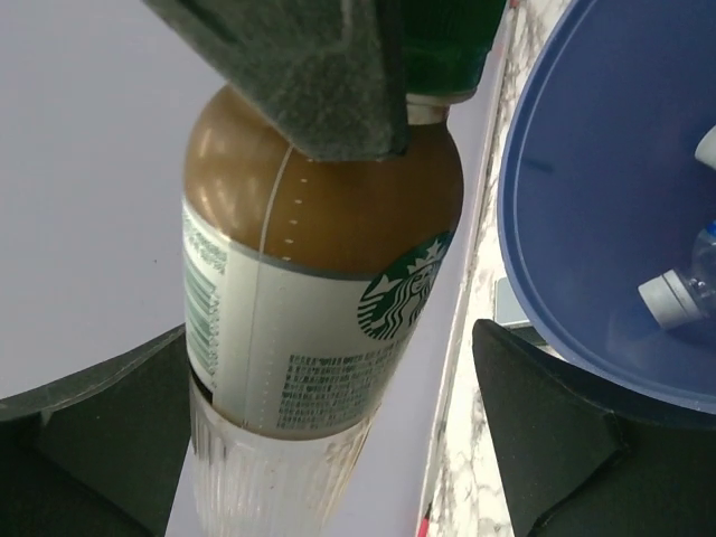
gripper has to go right for the cap near (665, 293)? yes
What's the remaining forward stroke to the cap near (665, 293)? 7.1 cm
